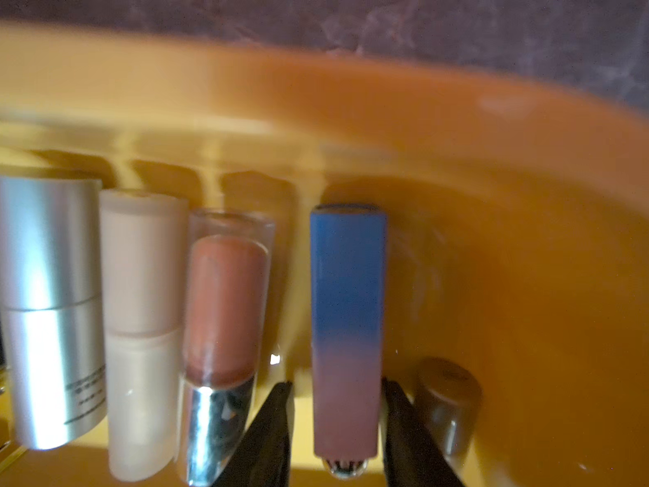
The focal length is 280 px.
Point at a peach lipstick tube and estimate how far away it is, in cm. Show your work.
Location: (230, 237)
Endpoints: (183, 347), (259, 352)
Apparent size = sqrt((259 - 183)^2 + (352 - 347)^2) = 76 px
True size ≈ 2.1 cm
Depth = focal length * true size / apparent size = 280 * 2.1 / 76 = 7.7 cm
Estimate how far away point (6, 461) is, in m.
0.112
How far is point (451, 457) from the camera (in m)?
0.083
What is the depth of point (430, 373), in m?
0.088
